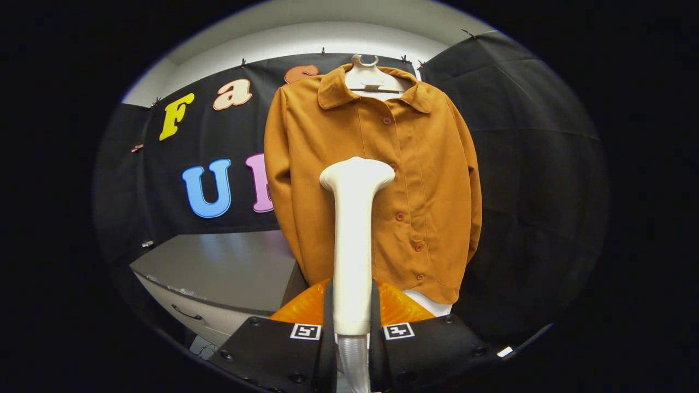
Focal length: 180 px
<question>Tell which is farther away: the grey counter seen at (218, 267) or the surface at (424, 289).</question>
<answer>The surface at (424, 289).</answer>
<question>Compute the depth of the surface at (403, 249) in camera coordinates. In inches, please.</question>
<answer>About 12.4 inches.</answer>
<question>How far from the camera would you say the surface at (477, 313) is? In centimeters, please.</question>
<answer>About 56.9 centimeters.</answer>
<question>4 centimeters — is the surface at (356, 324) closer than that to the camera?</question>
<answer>Nope.</answer>
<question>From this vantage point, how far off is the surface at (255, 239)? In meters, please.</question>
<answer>About 0.376 meters.</answer>
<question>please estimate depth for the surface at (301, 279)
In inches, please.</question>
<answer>About 11.3 inches.</answer>
